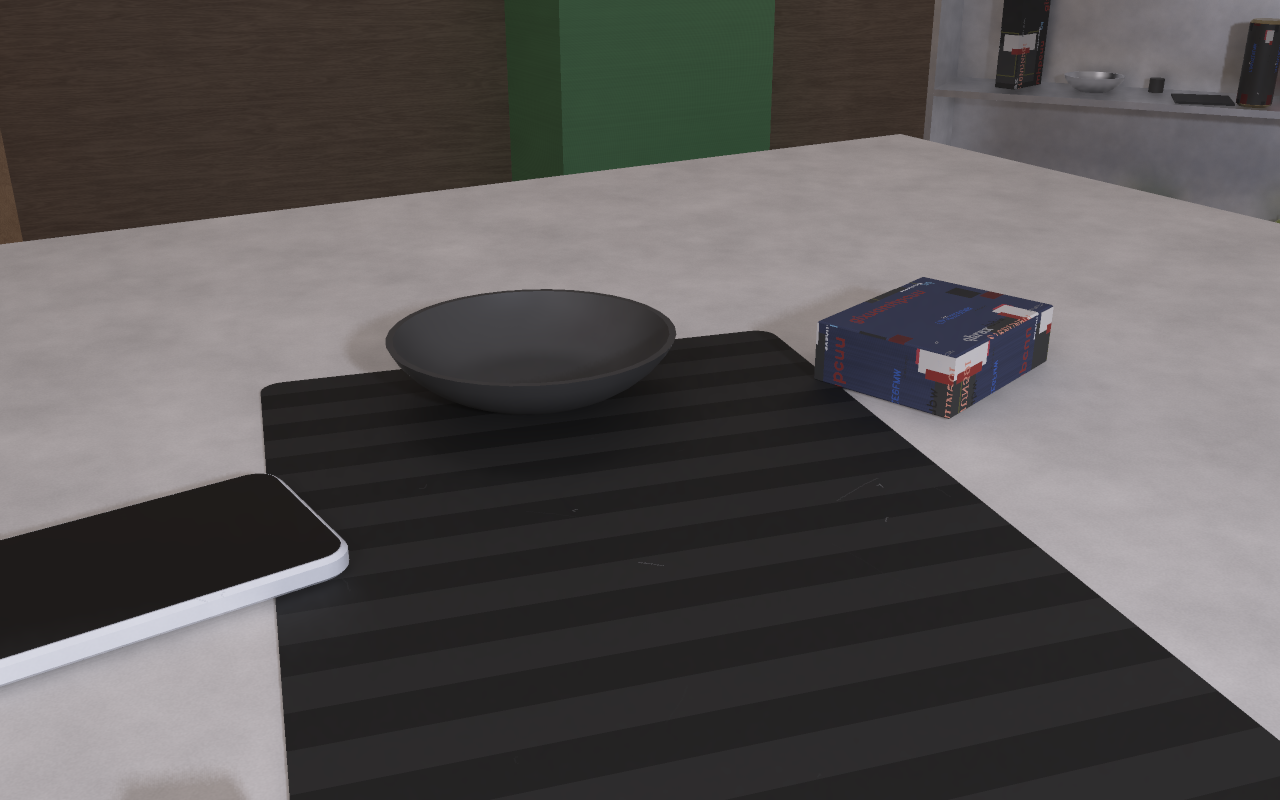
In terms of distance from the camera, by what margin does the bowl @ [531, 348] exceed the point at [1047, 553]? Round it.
6 inches
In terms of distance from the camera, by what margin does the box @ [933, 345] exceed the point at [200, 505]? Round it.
3 inches
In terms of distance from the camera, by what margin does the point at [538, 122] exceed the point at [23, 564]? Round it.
98 inches
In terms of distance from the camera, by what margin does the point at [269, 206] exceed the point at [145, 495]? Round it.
97 inches
